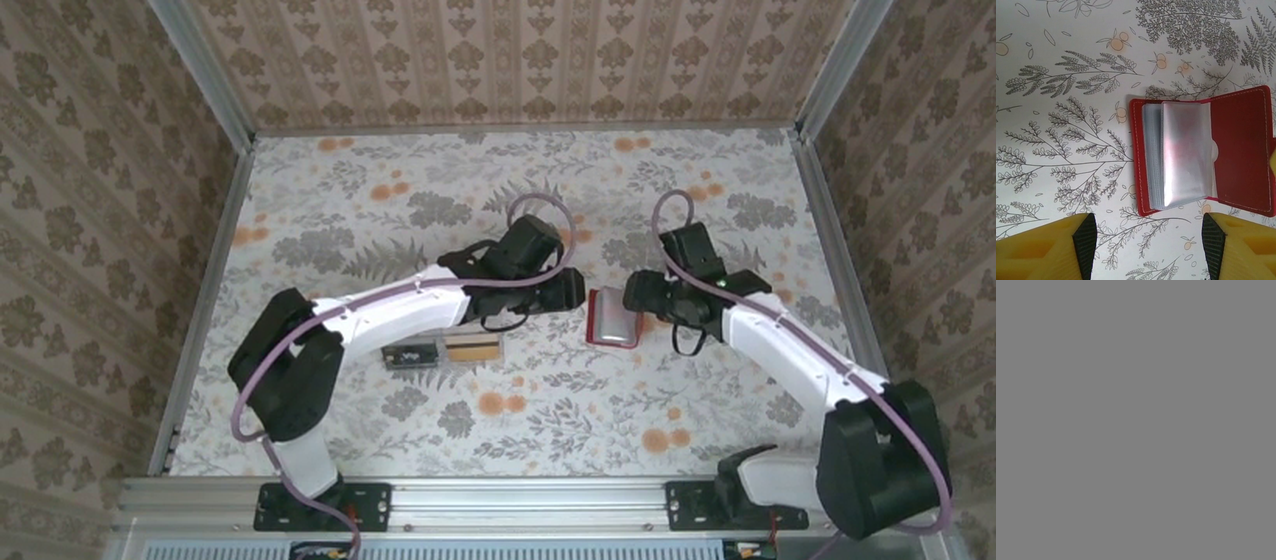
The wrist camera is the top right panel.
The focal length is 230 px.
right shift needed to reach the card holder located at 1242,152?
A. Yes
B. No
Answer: A.
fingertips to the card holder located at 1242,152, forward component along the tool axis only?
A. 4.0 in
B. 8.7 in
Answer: A.
